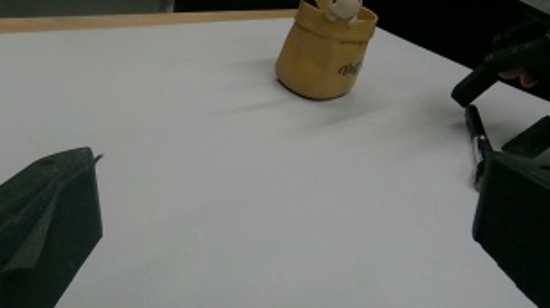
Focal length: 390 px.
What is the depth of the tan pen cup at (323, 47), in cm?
35.5
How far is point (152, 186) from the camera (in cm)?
22.9
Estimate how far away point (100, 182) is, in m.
0.22
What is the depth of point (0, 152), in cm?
22.8
